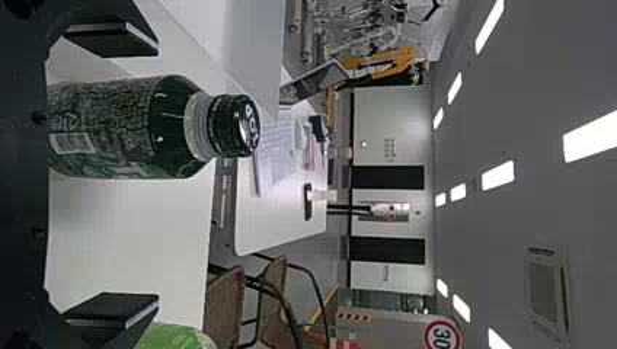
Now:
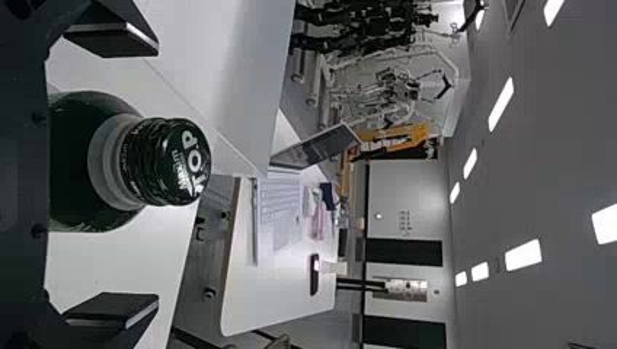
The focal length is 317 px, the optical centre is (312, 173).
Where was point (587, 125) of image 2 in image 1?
[571, 46]
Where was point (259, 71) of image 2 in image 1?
[260, 20]
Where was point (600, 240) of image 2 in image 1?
[567, 159]
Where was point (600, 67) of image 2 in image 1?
out of view
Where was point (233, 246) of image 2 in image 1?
[238, 180]
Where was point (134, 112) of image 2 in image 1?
[199, 88]
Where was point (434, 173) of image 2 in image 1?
[418, 99]
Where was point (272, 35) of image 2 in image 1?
out of view
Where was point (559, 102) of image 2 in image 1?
[548, 21]
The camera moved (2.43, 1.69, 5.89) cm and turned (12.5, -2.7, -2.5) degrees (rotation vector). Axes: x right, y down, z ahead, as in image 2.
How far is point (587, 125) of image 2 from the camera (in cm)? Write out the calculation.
Match in image 1: (571, 46)
Lens distortion: small
Without the rotation = (571, 46) rotated by (-12.5, 2.7, 2.5) degrees = (585, 129)
Shift in y = 129 - 125 = 4 px, too small to triangulate
Depth by eye: about 287.4 cm
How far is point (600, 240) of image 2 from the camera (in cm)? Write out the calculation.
Match in image 1: (567, 159)
Lens distortion: small
Without the rotation = (567, 159) rotated by (-12.5, 2.7, 2.5) degrees = (597, 242)
Shift in x = 597 - 600 = -3 px, too small to triangulate
Depth by eye: about 252.8 cm
